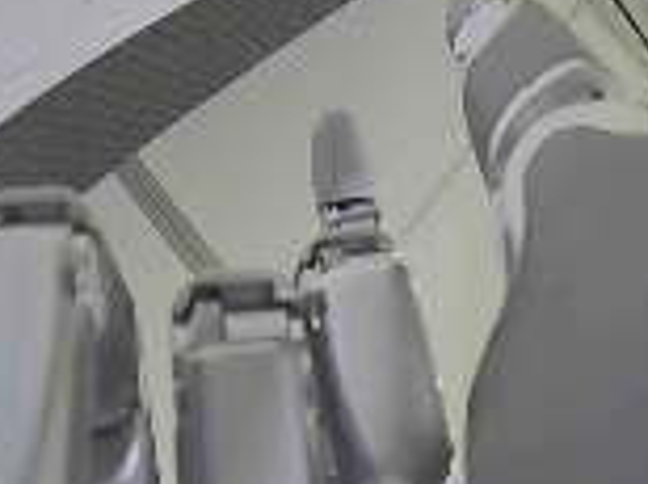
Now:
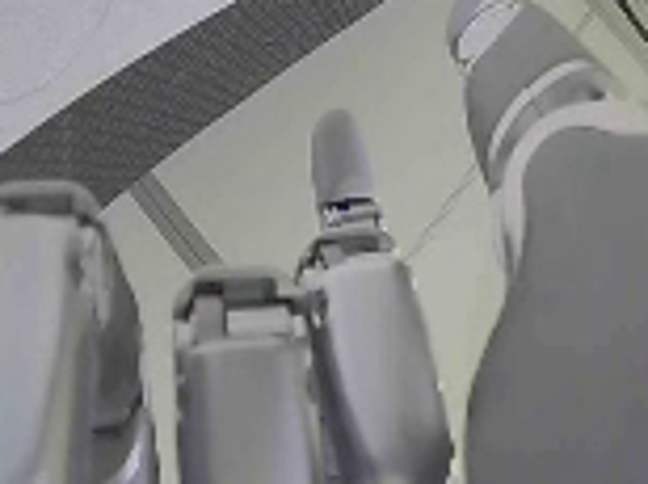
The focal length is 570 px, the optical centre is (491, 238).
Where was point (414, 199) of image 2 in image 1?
[405, 190]
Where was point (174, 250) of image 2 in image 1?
[161, 234]
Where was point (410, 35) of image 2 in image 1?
[399, 21]
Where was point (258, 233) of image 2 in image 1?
[246, 216]
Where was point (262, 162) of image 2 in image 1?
[251, 147]
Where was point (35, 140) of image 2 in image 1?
[23, 120]
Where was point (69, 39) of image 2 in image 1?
[54, 22]
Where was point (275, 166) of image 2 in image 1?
[263, 150]
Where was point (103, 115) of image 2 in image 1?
[87, 96]
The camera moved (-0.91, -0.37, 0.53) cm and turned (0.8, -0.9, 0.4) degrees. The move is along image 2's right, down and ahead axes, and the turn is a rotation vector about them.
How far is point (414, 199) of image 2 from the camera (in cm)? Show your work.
In image 1: (405, 190)
Lens distortion: too large to triangulate
Depth: about 124.5 cm
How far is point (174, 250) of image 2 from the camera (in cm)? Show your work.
In image 1: (161, 234)
Lens distortion: too large to triangulate
Depth: about 94.7 cm
